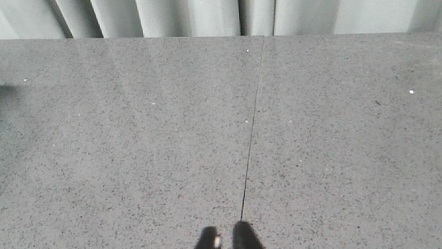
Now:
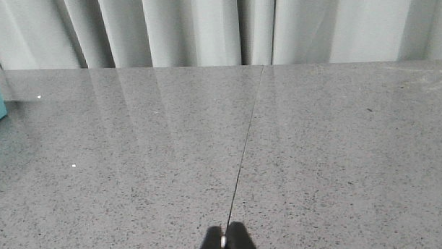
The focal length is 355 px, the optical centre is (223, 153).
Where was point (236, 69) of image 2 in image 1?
[235, 41]
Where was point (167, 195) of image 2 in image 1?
[174, 215]
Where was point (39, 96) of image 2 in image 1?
[25, 79]
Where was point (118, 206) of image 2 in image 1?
[126, 229]
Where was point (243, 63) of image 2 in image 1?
[241, 32]
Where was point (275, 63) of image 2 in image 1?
[277, 34]
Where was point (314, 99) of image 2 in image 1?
[320, 87]
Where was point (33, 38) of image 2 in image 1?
[9, 6]
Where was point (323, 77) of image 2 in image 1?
[328, 56]
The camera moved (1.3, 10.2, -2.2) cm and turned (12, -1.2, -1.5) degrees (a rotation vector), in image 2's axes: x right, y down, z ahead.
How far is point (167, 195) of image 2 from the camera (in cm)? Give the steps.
Match in image 1: (174, 215)
Lens distortion: small
With the camera's turn undone = (174, 215) rotated by (-12, 1.2, 1.5) degrees = (176, 294)
Shift in y = 294 - 195 = 99 px
Pixels from centre = 294 - 153 = 141 px
Depth = (focal length × move down - pixels from centre × move ahead) / shift = (355 × 10.2 - 141 × (-2.2)) / 99 = (3621 - (-310.2)) / 99 = 3931.2 / 99 = 39.7 cm
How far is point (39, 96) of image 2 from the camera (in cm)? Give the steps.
Match in image 1: (25, 79)
Lens distortion: small
With the camera's turn undone = (25, 79) rotated by (-12, 1.2, 1.5) degrees = (40, 150)
Shift in y = 150 - 96 = 54 px
Pixels from centre = 150 - 153 = -3 px
Depth = (focal length × move down - pixels from centre × move ahead) / shift = (355 × 10.2 - (-3) × (-2.2)) / 54 = (3621 - 6.6) / 54 = 3614.4 / 54 = 66.9 cm
